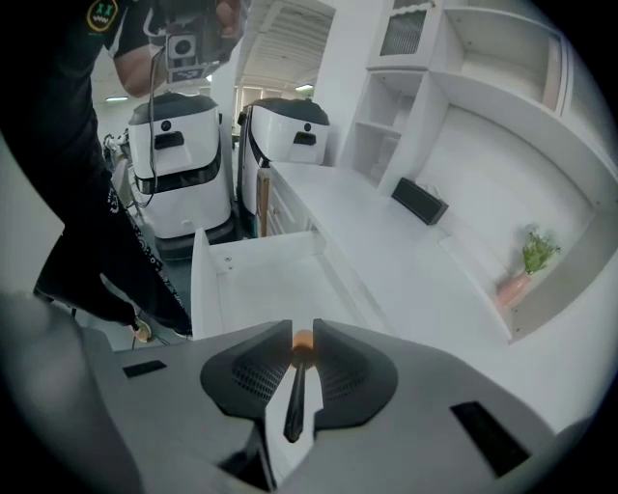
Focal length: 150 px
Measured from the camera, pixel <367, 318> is 287 mm away.
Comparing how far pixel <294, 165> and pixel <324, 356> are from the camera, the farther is pixel <294, 165>.
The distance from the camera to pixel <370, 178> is 693 mm.
